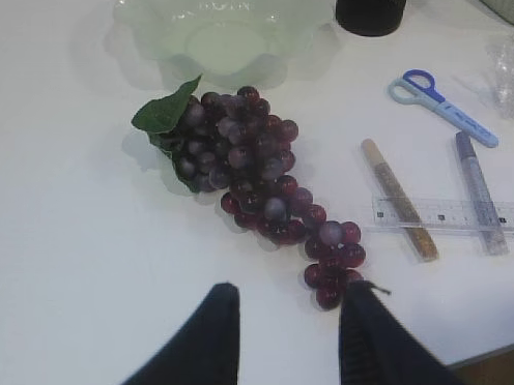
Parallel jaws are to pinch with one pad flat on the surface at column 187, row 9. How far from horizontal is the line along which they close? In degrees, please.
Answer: 45
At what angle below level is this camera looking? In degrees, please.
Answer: 52
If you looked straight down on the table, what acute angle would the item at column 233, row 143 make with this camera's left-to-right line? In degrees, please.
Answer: 46
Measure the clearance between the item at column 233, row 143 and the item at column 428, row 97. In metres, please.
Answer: 0.152
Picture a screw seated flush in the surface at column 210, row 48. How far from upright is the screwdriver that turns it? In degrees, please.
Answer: 0
